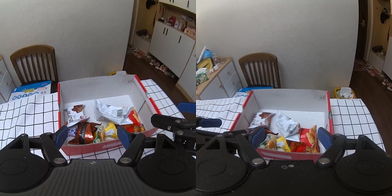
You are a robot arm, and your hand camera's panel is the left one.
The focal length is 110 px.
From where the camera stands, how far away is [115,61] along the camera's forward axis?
1254 mm

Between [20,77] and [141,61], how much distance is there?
228.1 cm

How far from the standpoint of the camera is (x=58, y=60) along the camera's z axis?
1002 mm

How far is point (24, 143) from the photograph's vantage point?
0.071m

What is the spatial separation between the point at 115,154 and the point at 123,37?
112.0 centimetres

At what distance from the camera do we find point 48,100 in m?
0.425

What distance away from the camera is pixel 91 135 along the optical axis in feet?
0.965

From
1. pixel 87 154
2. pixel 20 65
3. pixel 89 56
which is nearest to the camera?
pixel 87 154

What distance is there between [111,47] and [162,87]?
4.065 ft

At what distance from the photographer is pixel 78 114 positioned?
345mm

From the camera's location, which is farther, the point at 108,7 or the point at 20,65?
the point at 20,65

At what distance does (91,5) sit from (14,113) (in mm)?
962

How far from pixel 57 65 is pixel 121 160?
3.675 feet

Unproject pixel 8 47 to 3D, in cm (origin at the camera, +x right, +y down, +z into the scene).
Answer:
(-78.1, -45.4, 68.5)

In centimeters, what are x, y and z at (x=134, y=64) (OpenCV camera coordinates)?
(76.1, -68.3, 215.8)

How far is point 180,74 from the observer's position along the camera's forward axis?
1.616 m

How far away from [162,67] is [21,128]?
2.475m

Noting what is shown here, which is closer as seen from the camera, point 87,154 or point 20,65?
point 87,154

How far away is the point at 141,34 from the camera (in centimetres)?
237.4

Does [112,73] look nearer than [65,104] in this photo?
No

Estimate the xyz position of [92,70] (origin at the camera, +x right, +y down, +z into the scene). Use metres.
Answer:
(-0.064, -0.304, 1.243)

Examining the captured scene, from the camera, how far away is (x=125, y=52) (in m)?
1.200

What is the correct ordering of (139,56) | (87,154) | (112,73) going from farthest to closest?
(139,56) → (112,73) → (87,154)
